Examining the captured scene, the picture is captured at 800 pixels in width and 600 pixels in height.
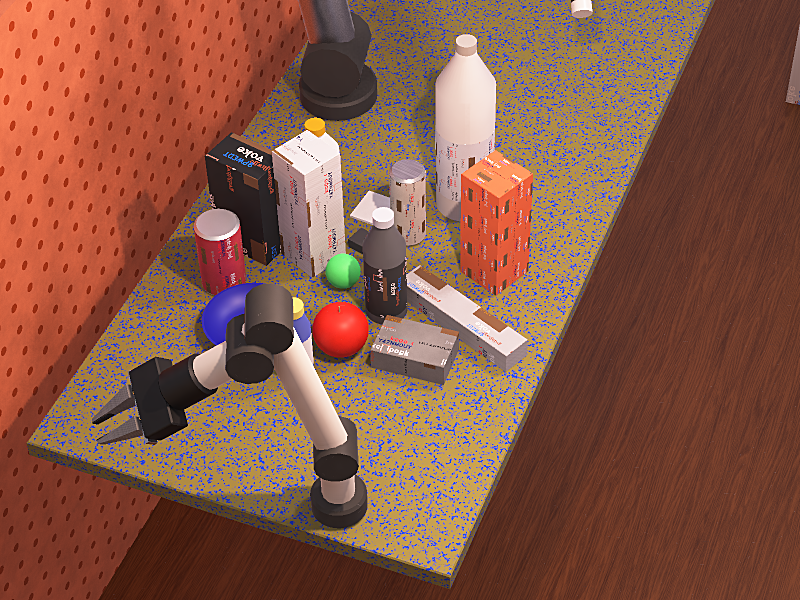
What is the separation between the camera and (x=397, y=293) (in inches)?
97.28

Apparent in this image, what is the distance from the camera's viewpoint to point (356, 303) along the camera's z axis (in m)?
2.54

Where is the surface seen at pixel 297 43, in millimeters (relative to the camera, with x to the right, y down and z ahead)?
(-205, -512, 3474)

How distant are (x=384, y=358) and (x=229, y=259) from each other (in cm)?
27.4

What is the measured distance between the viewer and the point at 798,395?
3564 mm

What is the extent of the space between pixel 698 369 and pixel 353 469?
159.2 centimetres

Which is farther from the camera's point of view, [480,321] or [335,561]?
[335,561]

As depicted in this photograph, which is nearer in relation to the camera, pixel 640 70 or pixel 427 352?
pixel 427 352

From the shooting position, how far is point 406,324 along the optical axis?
2458 millimetres

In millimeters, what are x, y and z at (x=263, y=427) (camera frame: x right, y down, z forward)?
(-187, 175, 2381)

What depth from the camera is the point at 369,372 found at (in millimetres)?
2447

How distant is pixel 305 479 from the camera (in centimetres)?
231.7

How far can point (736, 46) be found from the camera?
4.36 m

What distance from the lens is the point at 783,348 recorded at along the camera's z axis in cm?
365.5

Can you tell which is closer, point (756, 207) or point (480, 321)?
point (480, 321)

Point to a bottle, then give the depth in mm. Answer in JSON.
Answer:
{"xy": [384, 268], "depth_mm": 2427}

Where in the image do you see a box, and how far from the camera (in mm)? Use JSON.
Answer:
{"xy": [495, 222], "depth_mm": 2444}

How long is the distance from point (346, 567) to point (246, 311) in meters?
1.37

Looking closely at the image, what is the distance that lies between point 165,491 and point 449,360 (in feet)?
1.42
